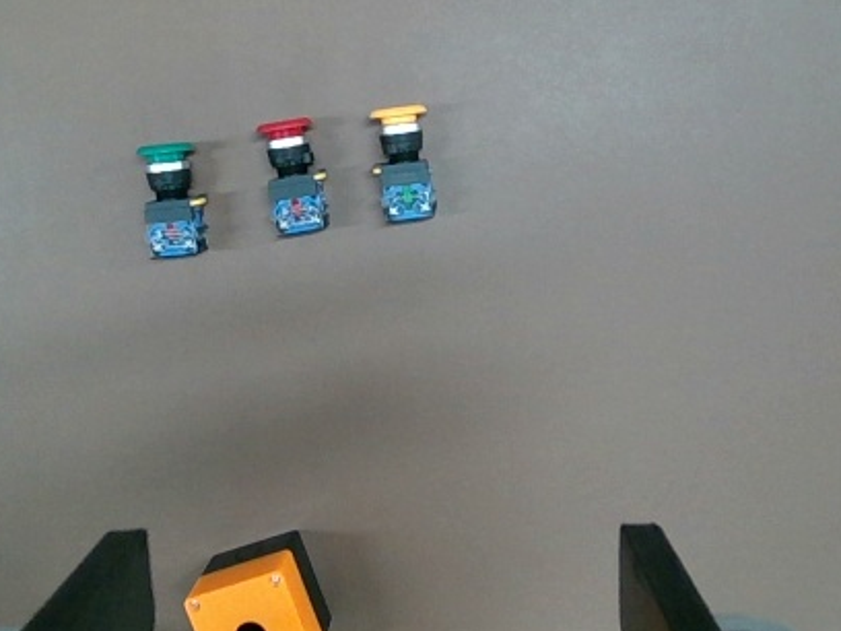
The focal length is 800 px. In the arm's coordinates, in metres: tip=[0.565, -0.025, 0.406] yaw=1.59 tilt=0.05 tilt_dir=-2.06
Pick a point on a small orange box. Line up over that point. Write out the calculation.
Small orange box: at (256, 609)
Spot straight below the gripper: (444, 281)
Gap right in the picture ≈ -0.129 m
Gap up in the picture ≈ -0.215 m
Picture right, in the arm's axes = (cos(yaw), sin(yaw)) = (cos(1.59), sin(1.59)) = (-0.019, 1.000)
Picture up, in the arm's axes = (-sin(yaw), cos(yaw)) = (-1.000, -0.019)
Move = gap right × picture right + gap up × picture up = -0.129 × (-0.019, 1.000) + (-0.215) × (-1.000, -0.019) = (0.217, -0.125) m
Goal = tip + move = (0.565, -0.025) + (0.217, -0.125) = (0.782, -0.150) m
Distance to move = √(0.217² + (-0.125)²) = 0.250 m
Lined up before the move (within 0.02 m)? 0.250 ≥ 0.02, so no
